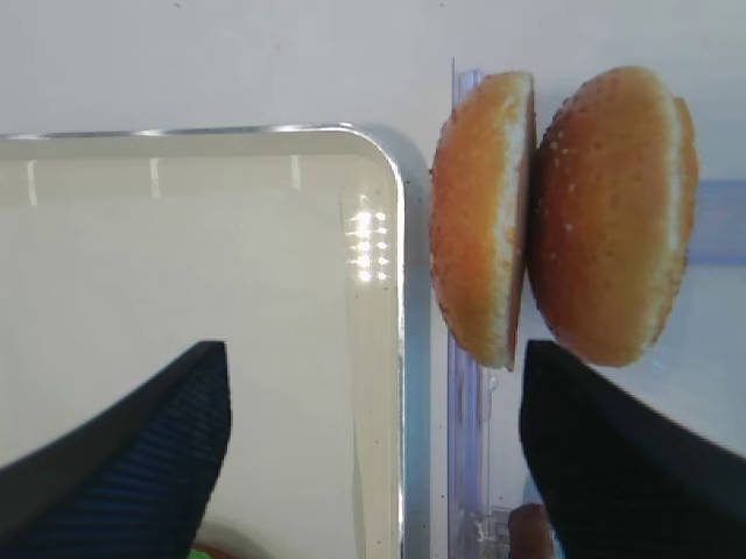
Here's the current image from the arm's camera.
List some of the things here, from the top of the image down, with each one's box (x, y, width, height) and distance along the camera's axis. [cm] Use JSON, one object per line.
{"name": "orange bread bun", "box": [528, 66, 170, 301], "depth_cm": 14.7}
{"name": "clear plastic container", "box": [448, 70, 298, 489], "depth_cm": 23.5}
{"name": "orange bread bun", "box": [430, 72, 106, 298], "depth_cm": 14.7}
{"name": "beige plastic tray", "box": [0, 126, 403, 433], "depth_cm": 29.2}

